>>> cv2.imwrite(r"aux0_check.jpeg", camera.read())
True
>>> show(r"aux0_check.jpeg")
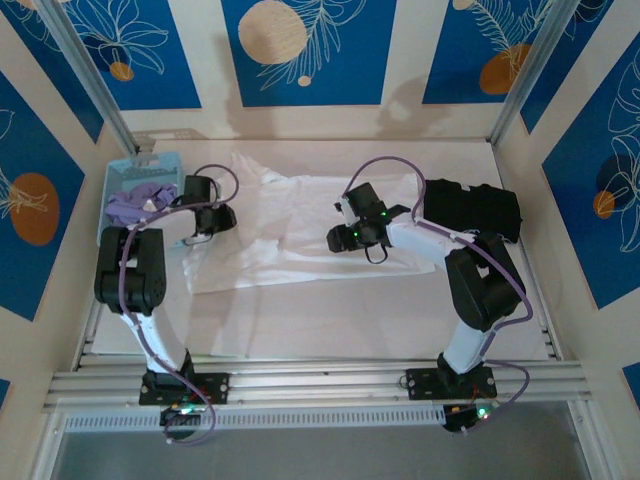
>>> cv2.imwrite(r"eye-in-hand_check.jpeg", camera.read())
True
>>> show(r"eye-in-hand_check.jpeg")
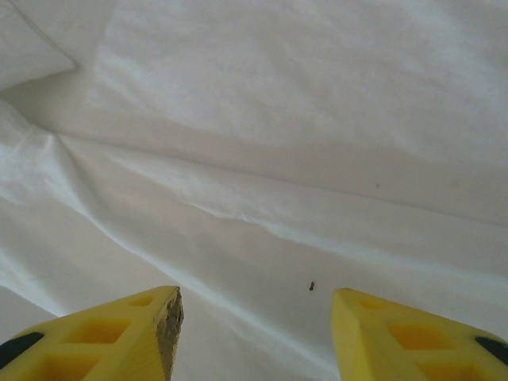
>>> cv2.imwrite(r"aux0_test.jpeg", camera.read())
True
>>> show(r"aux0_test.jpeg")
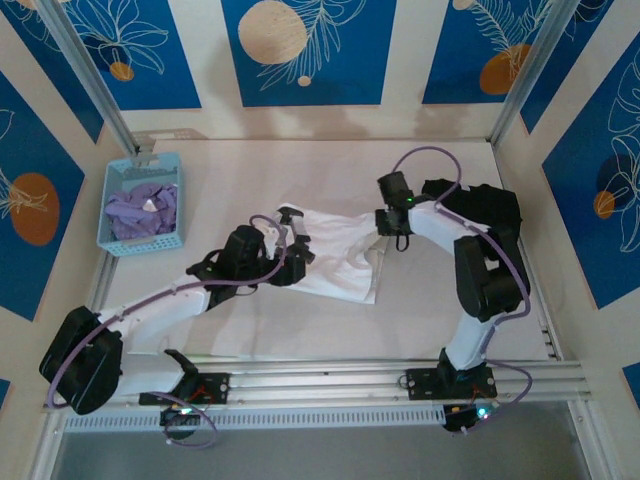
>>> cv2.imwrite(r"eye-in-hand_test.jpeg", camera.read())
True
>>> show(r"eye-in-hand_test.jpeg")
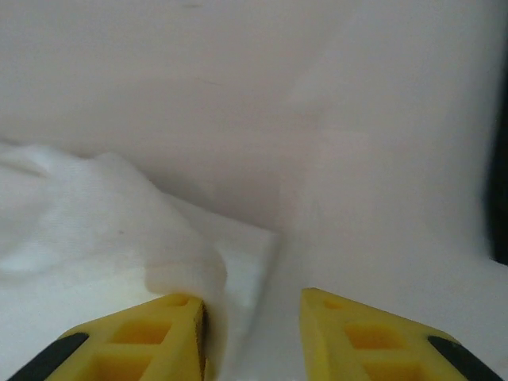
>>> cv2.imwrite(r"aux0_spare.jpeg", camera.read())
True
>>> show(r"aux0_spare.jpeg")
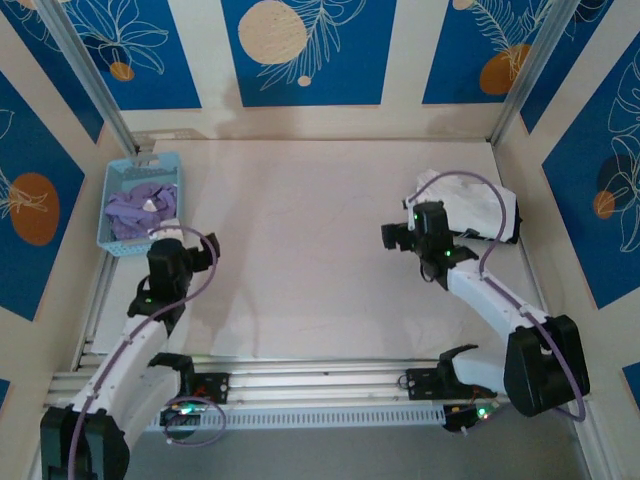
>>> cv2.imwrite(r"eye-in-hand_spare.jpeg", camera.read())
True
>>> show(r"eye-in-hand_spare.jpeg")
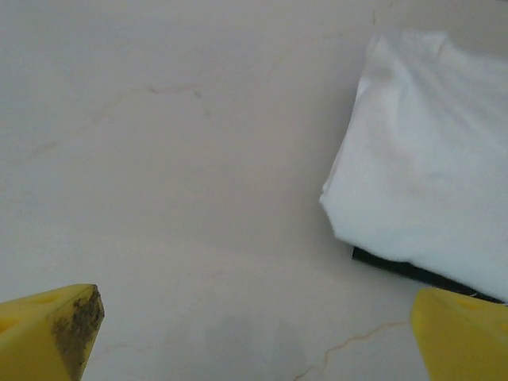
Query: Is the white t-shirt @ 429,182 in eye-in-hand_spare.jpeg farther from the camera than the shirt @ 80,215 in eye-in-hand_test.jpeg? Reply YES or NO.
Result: YES
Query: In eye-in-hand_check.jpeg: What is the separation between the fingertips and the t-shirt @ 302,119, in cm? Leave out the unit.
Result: 8.7
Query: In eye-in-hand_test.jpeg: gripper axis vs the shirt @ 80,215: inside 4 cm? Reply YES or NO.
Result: NO
